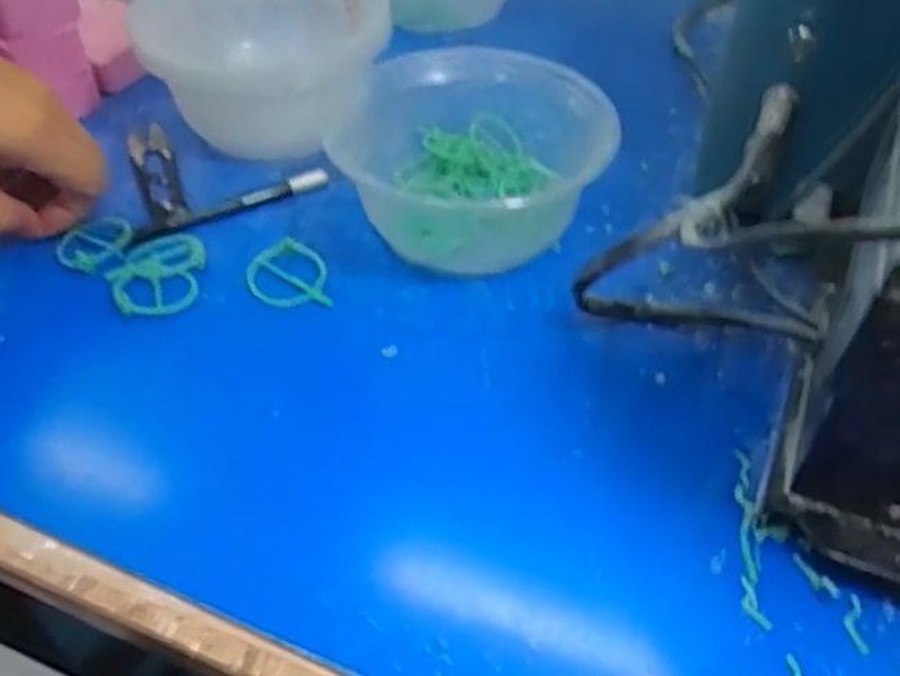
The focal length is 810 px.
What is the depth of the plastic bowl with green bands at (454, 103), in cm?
41.3
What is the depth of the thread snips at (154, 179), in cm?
44.4
